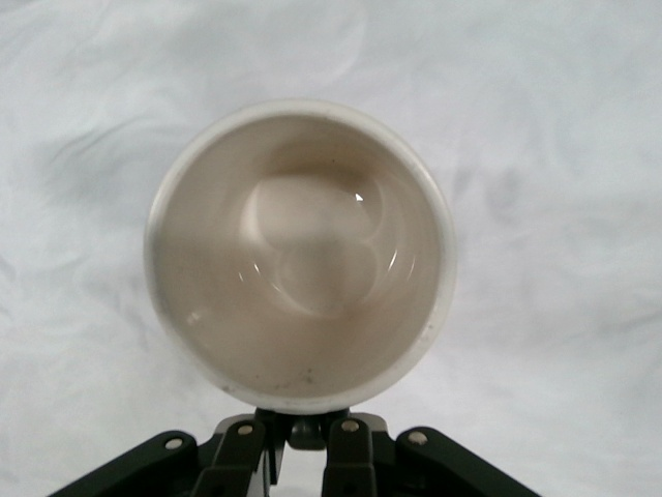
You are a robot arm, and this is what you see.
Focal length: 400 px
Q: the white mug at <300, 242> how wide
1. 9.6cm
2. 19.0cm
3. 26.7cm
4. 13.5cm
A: 1
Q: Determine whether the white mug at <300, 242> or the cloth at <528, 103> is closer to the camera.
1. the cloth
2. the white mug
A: 2
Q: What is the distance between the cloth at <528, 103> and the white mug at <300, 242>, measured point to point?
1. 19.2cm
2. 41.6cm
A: 1
